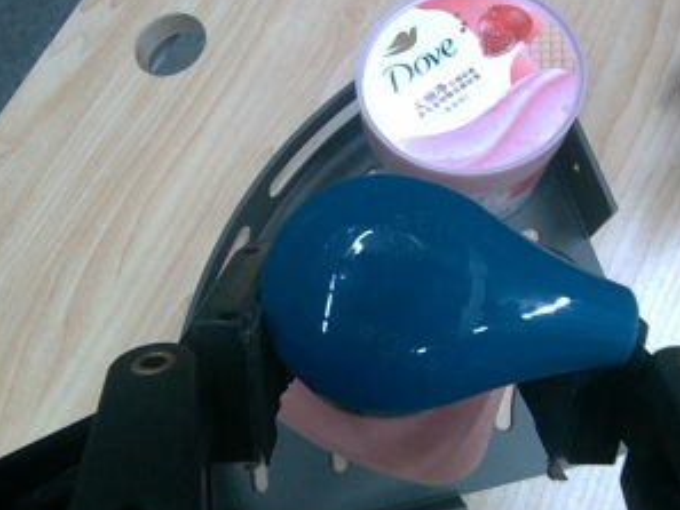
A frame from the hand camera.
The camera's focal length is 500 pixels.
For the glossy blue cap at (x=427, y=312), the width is 4.8 centimeters.
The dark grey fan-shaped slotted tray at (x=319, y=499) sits 23.7 centimeters from the camera.
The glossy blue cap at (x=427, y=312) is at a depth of 7.4 centimeters.
